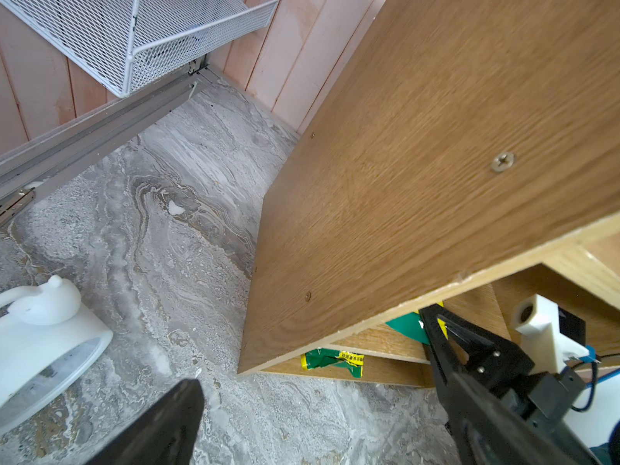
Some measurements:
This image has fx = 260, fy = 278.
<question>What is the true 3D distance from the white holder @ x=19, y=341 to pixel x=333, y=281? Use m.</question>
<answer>0.203</answer>
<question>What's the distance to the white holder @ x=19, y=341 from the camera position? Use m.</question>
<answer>0.174</answer>
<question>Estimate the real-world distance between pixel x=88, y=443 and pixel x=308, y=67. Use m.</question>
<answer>0.587</answer>
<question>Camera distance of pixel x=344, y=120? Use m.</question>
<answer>0.249</answer>
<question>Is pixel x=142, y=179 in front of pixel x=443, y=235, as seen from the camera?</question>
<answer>no</answer>
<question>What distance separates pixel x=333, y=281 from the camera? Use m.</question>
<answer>0.183</answer>
